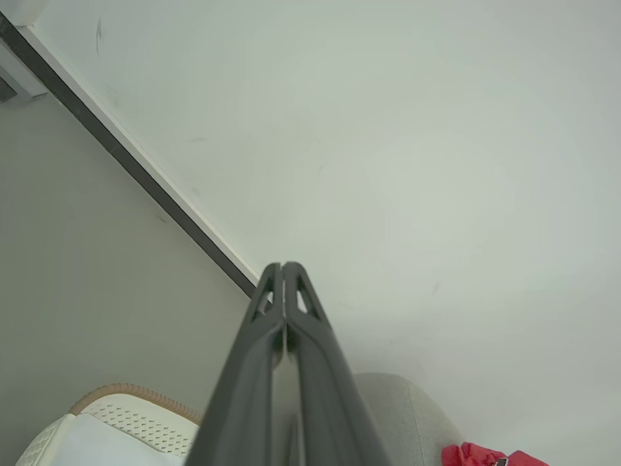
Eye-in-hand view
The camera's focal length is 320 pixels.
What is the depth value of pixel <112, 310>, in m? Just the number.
0.519

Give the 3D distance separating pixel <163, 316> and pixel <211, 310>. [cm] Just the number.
13.9

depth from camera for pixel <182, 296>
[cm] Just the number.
67.5

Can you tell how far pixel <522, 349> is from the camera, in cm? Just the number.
91.7

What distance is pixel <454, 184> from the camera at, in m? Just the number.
0.690

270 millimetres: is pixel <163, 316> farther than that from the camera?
yes

